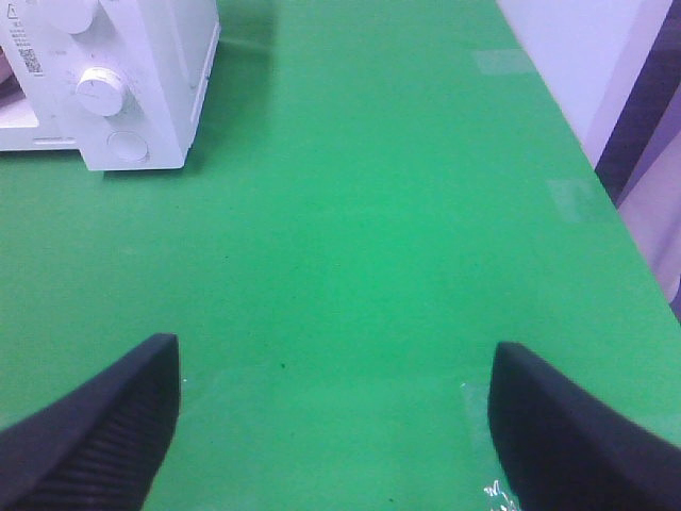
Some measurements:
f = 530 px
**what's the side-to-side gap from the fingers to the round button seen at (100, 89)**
18.4 cm left

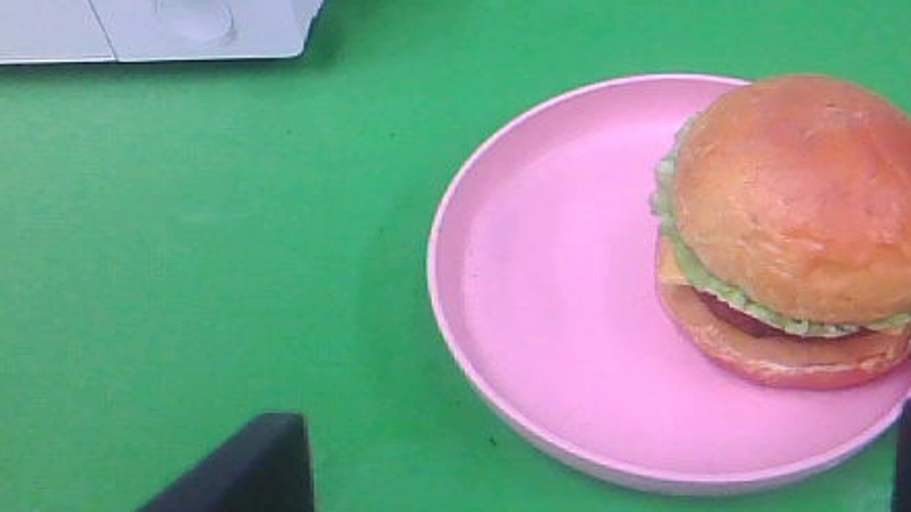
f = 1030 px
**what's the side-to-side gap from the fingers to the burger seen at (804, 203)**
7.1 cm right

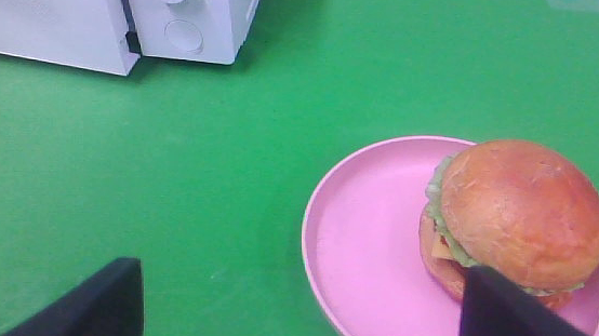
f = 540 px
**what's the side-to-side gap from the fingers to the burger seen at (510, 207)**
11.9 cm right

